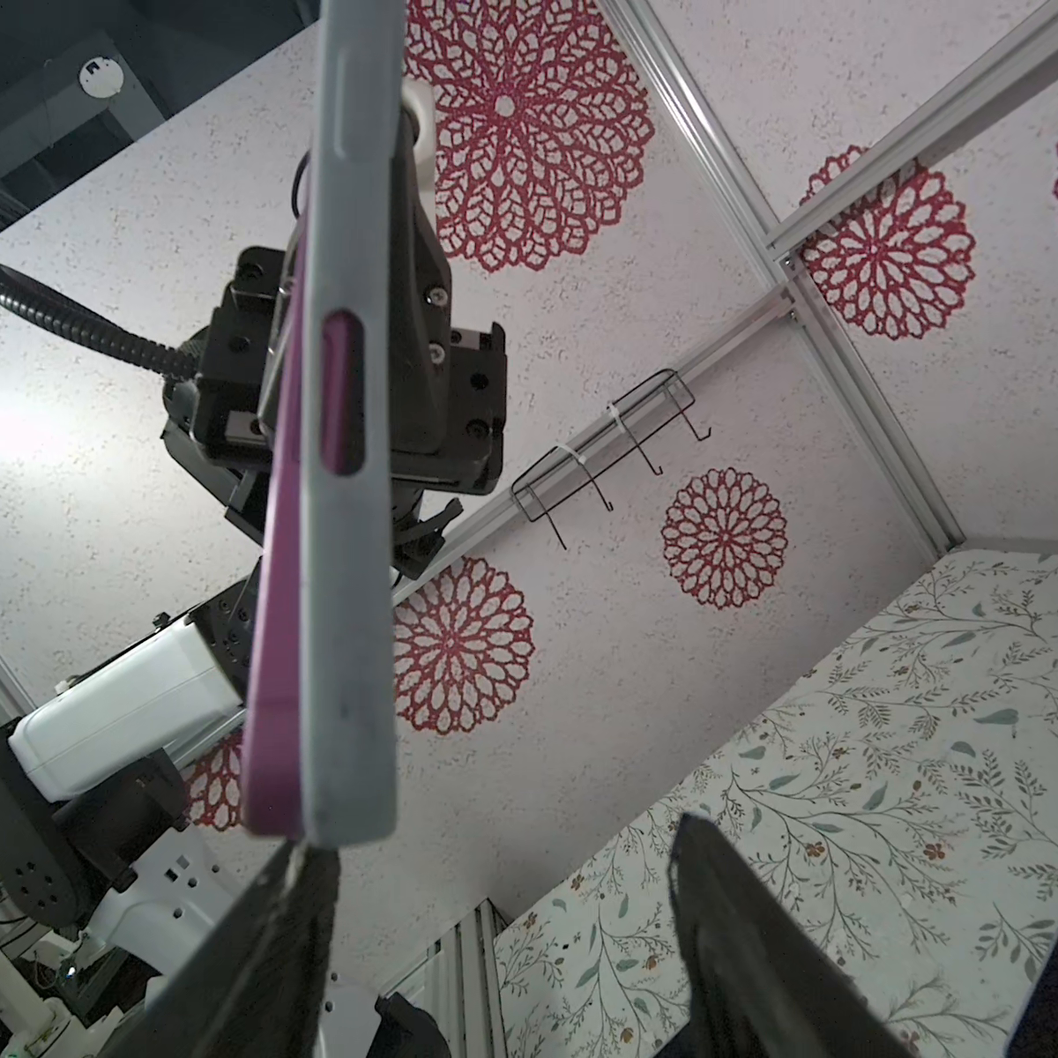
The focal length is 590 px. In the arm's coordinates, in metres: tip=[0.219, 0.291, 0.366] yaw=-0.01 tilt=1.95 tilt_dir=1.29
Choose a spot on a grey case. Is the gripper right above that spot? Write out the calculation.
Grey case: pixel (348, 549)
Spot straight below the gripper: below the image
Gap right in the image ≈ 0.011 m
Gap up in the image ≈ -0.024 m (measured in the arm's xy plane; from this camera angle, the point appears above the landing spot)
Image right, in the arm's axes = (cos(yaw), sin(yaw)) = (cos(-0.01), sin(-0.01)) = (1.000, -0.010)
Image up, in the arm's axes = (-sin(yaw), cos(yaw)) = (0.010, 1.000)
Move = gap right × image right + gap up × image up = 0.011 × (1.000, -0.010) + (-0.024) × (0.010, 1.000) = (0.011, -0.024) m
Target = tip + move = (0.219, 0.291) + (0.011, -0.024) = (0.230, 0.267) m
Length of the move = √(0.011² + (-0.024)²) = 0.026 m
Lined up (within 0.02 m)? 0.026 ≥ 0.02, so no
